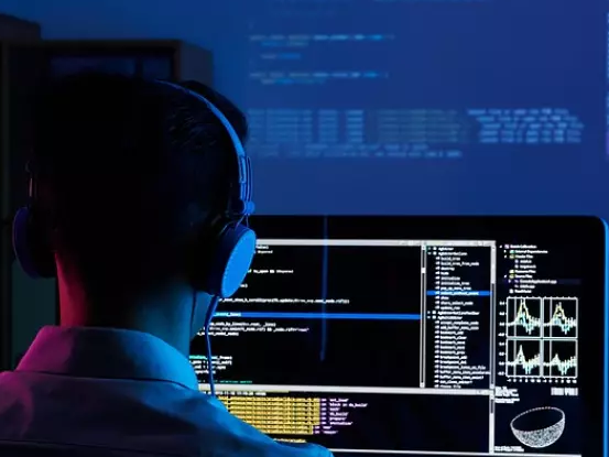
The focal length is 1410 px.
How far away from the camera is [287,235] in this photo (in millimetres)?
2064

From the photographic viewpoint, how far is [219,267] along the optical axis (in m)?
1.37

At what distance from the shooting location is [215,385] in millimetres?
2053

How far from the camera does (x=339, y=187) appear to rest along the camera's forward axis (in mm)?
3403

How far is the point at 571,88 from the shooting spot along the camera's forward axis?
3.32 metres

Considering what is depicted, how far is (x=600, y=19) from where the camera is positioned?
331 centimetres

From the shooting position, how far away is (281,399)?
6.68 feet

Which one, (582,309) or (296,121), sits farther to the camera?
(296,121)

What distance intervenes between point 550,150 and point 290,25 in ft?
2.28

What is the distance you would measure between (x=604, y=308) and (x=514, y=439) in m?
0.22

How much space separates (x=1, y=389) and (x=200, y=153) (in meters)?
0.29

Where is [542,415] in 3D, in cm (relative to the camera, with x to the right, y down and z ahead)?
(34, 26, 199)

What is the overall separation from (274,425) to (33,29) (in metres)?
1.70

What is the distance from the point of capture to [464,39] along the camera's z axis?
336 centimetres

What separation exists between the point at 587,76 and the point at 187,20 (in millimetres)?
974

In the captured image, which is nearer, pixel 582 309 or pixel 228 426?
pixel 228 426

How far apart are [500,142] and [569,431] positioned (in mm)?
1454

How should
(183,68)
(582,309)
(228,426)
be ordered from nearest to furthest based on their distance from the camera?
(228,426)
(582,309)
(183,68)

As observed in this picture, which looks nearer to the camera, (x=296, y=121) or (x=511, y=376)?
(x=511, y=376)

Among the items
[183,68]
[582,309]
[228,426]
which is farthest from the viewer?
[183,68]

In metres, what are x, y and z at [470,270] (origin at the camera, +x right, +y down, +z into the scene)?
(0.24, 0.06, 2.02)

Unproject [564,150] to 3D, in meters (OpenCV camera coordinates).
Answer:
(0.61, -0.18, 3.32)

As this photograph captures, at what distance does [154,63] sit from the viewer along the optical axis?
11.0 feet
